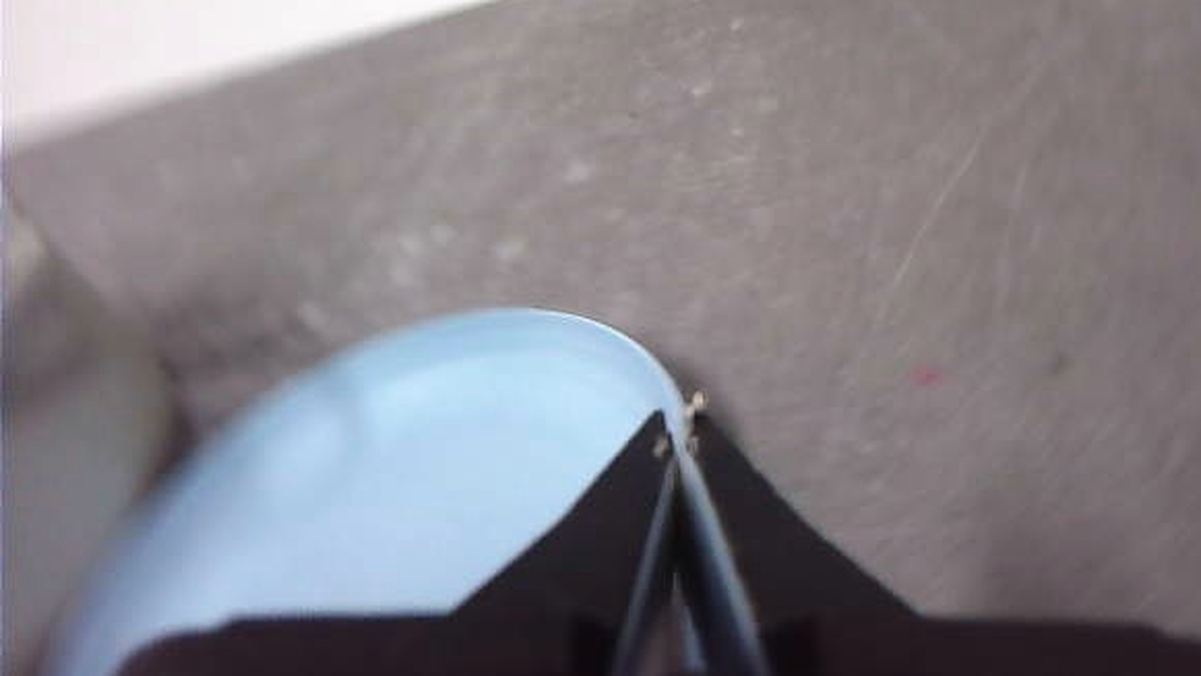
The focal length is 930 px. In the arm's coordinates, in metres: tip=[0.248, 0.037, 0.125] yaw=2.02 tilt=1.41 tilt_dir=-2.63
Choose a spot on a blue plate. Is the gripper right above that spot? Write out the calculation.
Blue plate: at (414, 464)
Spot straight below the gripper: below the image
Error right in the image ≈ -0.134 m
Error up in the image ≈ 0.143 m
Image right, in the arm's axes = (cos(yaw), sin(yaw)) = (cos(2.02), sin(2.02)) = (-0.434, 0.901)
Image up, in the arm's axes = (-sin(yaw), cos(yaw)) = (-0.901, -0.434)
Move = error right · image right + error up · image up = -0.134 · (-0.434, 0.901) + 0.143 · (-0.901, -0.434) = (-0.071, -0.183) m
New position = tip + move = (0.248, 0.037) + (-0.071, -0.183) = (0.177, -0.146) m
Distance to move = √((-0.071)² + (-0.183)²) = 0.196 m
Lined up (within 0.02 m)? 0.196 ≥ 0.02, so no
